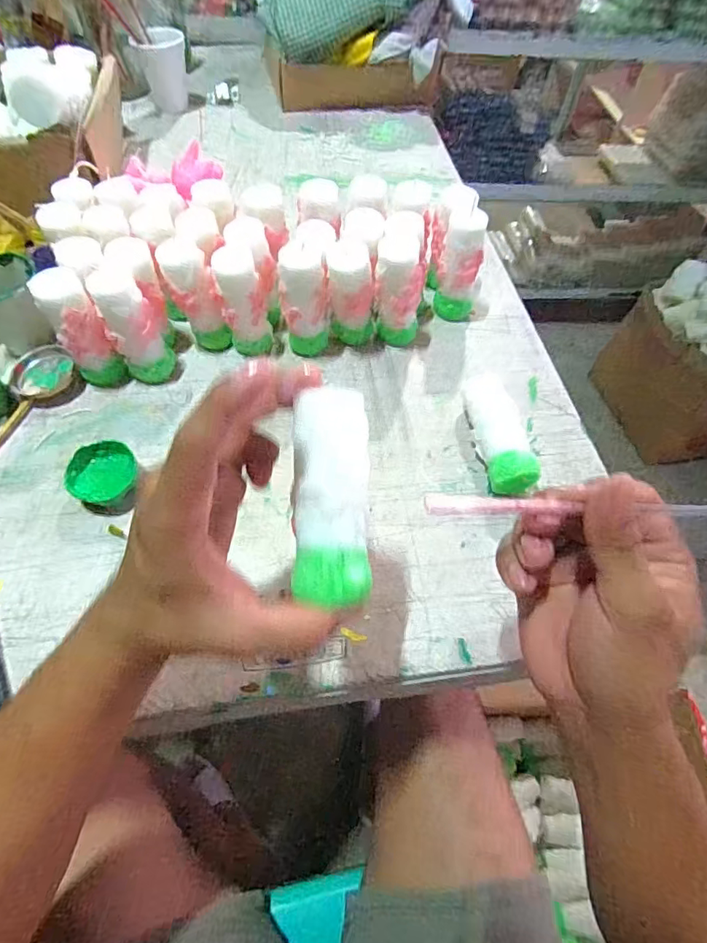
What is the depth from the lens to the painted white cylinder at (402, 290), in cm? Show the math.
Edge pixels: (399, 232), (399, 347)
True size across the view: about 11.4 cm
Size in the image = 347 - 232 = 115 px
Focal length: about 510 px
Distance from the camera = focal length * true size / size in the image = 510 * 11.4 / 115 = 50.6 cm
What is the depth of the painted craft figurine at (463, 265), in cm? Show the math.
Edge pixels: (476, 207), (455, 322)
True size across the view: about 12.2 cm
Size in the image = sqrt((476 - 455)^2 + (322 - 207)^2) = 117 px
Distance from the camera = focal length * true size / size in the image = 510 * 12.2 / 117 = 53.2 cm
